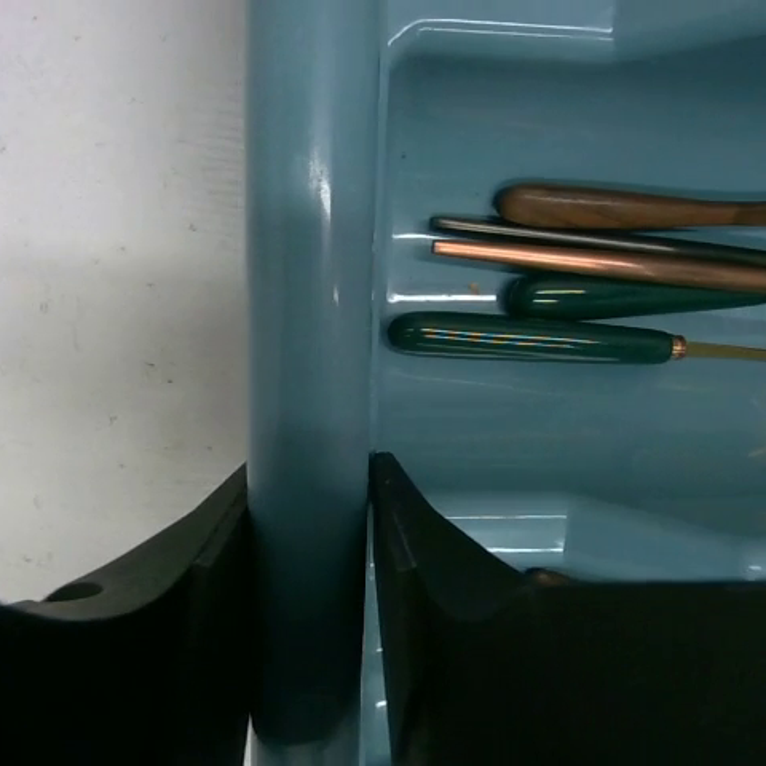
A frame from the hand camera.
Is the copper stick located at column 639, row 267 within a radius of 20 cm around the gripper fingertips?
Yes

